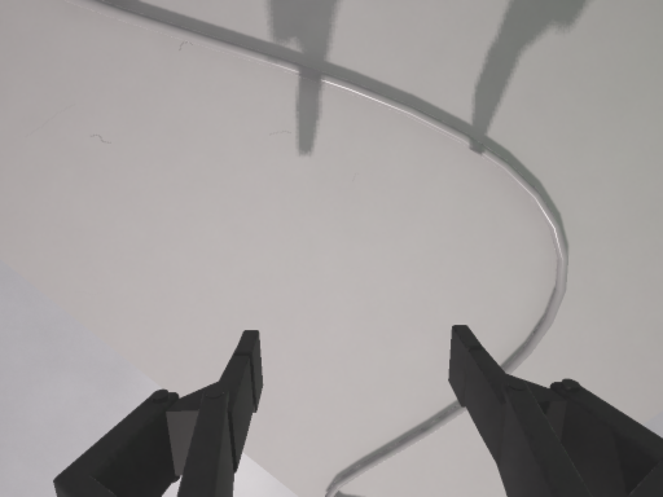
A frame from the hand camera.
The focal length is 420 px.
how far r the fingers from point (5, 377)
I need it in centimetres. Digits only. 21.2
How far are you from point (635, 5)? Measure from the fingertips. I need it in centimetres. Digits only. 20.5
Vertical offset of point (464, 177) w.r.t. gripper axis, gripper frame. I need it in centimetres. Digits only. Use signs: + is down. -5.9
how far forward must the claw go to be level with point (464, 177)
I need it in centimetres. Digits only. 7.2
